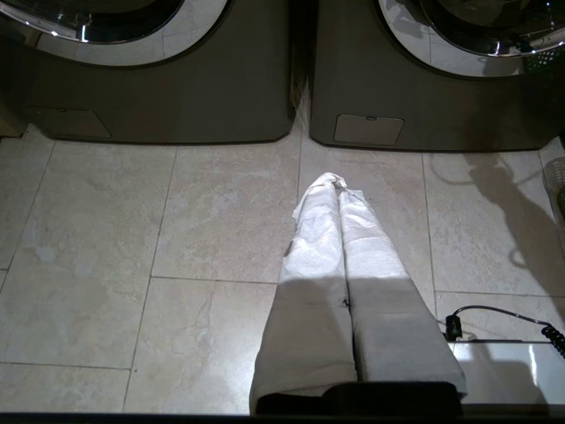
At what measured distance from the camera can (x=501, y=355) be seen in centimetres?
59.5

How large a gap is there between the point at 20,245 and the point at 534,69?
124.5cm

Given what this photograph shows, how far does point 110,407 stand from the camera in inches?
32.72

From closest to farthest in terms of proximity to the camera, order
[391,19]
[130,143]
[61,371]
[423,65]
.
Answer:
[391,19]
[423,65]
[61,371]
[130,143]

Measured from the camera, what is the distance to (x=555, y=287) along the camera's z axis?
884 millimetres

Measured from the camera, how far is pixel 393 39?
2.317ft

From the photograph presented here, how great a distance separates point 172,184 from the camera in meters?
1.041

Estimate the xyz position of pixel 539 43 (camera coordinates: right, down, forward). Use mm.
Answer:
(492, -321, 699)

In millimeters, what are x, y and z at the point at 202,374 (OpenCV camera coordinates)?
(-176, 358, 846)

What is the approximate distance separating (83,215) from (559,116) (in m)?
1.229

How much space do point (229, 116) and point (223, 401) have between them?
0.663m

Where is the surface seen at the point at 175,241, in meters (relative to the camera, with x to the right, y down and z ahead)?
(-0.268, 0.074, 0.975)

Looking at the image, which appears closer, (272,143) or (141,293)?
(141,293)

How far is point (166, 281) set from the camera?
93.4 cm

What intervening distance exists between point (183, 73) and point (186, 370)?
64.6 cm

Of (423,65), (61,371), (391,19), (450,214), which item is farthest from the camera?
(450,214)

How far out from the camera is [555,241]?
0.930 meters

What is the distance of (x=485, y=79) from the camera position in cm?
77.0

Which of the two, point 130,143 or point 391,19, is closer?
point 391,19

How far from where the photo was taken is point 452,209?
38.57 inches

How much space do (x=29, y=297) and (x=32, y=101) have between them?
0.466m

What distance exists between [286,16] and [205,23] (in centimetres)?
15.2

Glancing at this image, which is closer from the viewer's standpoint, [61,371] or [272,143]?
[61,371]
